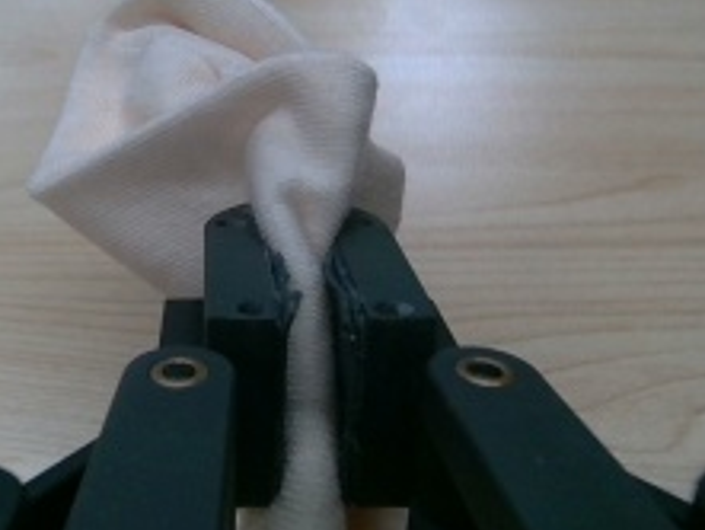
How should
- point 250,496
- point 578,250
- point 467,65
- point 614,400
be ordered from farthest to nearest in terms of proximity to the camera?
1. point 467,65
2. point 578,250
3. point 614,400
4. point 250,496

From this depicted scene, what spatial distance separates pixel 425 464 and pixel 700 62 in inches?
8.20

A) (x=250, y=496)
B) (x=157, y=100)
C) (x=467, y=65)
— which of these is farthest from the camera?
(x=467, y=65)

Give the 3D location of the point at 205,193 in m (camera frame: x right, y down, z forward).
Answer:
(-0.026, -0.013, 0.121)

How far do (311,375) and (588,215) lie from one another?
0.430 ft

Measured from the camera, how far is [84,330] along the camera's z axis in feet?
0.560

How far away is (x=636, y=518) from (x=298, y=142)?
0.227 feet

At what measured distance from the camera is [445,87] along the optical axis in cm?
23.2

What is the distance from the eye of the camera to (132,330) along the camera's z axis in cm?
17.1

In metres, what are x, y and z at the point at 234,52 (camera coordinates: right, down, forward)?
(-0.024, -0.043, 0.137)

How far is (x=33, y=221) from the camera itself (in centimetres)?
19.3

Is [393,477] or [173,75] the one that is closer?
[393,477]

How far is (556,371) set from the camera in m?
0.169

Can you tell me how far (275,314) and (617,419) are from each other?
0.109 m

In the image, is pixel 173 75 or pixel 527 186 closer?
pixel 173 75

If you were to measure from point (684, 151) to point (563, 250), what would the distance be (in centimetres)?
5.5

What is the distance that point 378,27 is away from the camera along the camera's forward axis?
253mm

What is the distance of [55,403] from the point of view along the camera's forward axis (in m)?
0.158

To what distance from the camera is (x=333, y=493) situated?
8.9cm

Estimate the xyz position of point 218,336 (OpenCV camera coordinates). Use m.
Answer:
(-0.015, 0.008, 0.078)

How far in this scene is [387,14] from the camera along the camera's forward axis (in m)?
0.259

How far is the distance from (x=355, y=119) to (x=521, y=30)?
16.9 cm

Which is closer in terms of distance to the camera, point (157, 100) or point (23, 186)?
point (157, 100)
